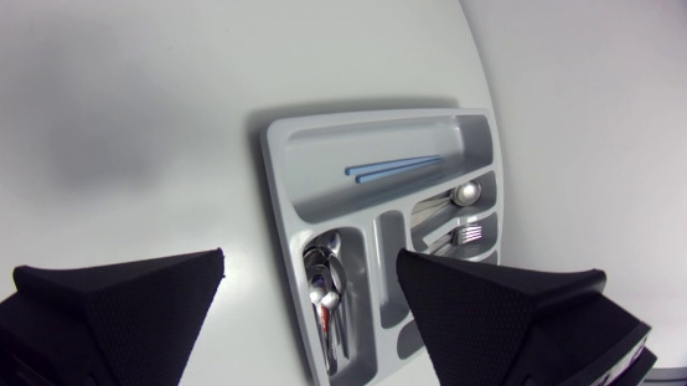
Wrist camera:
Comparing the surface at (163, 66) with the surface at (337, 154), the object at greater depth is the surface at (337, 154).
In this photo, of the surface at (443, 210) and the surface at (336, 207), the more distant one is the surface at (443, 210).
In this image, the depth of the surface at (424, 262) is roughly 85 millimetres.
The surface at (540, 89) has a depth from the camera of 469 millimetres.
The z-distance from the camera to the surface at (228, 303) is 205 millimetres.
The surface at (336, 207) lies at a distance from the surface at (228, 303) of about 127 millimetres.
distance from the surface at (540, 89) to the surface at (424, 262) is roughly 604 millimetres
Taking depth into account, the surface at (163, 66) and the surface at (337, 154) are 178 millimetres apart.
